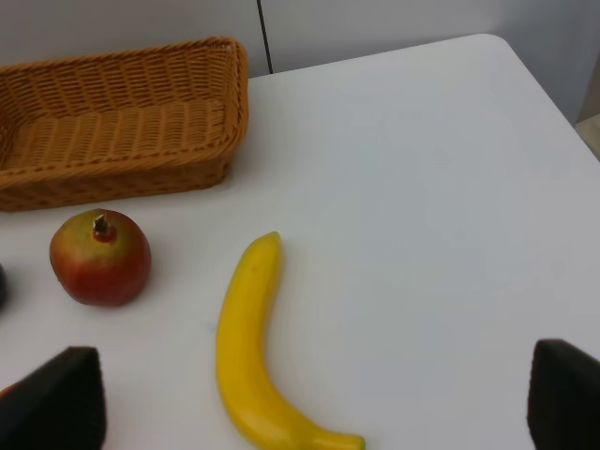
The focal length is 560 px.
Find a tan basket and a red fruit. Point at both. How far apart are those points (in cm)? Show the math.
Tan basket: at (148, 121), depth ≈ 62.0 cm
Red fruit: at (100, 258), depth ≈ 41.1 cm
Difference across the image ≈ 14.0 cm
Depth difference = 62.0 - 41.1 = 20.9 cm
Total distance = √(difference across the image² + depth difference²) = √(14.0² + 20.9²) = 25.2 cm
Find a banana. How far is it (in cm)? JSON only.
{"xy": [263, 416], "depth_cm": 35.6}
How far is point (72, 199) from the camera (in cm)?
52.9
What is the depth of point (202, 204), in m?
0.53
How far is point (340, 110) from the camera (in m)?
0.60
